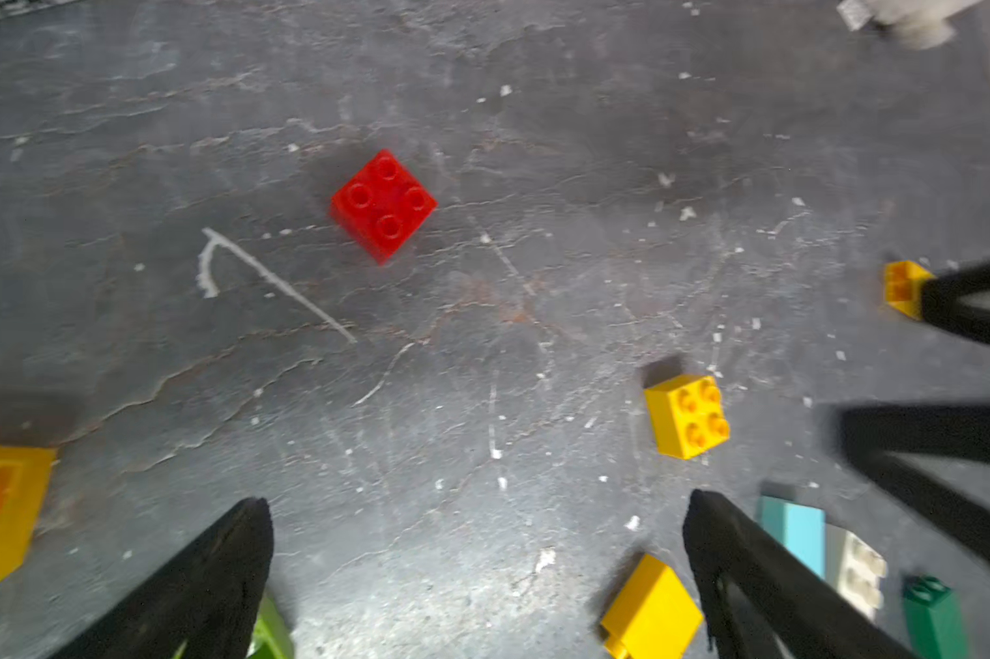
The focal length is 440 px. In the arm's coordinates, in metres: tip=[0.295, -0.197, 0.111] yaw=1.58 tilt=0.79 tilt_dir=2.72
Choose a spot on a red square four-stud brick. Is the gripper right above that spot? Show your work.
Red square four-stud brick: pixel (384, 204)
Where the gripper would land: (390, 462)
Gap right in the image ≈ -0.011 m
Gap up in the image ≈ 0.096 m
Image right, in the arm's axes = (cos(yaw), sin(yaw)) = (cos(1.58), sin(1.58)) = (-0.009, 1.000)
Image up, in the arm's axes = (-sin(yaw), cos(yaw)) = (-1.000, -0.009)
Move = gap right × image right + gap up × image up = -0.011 × (-0.009, 1.000) + 0.096 × (-1.000, -0.009) = (-0.096, -0.012) m
New position = tip + move = (0.295, -0.197) + (-0.096, -0.012) = (0.199, -0.209) m
Distance to move = √((-0.096)² + (-0.012)²) = 0.097 m
Lined up (within 0.02 m)? 0.097 ≥ 0.02, so no
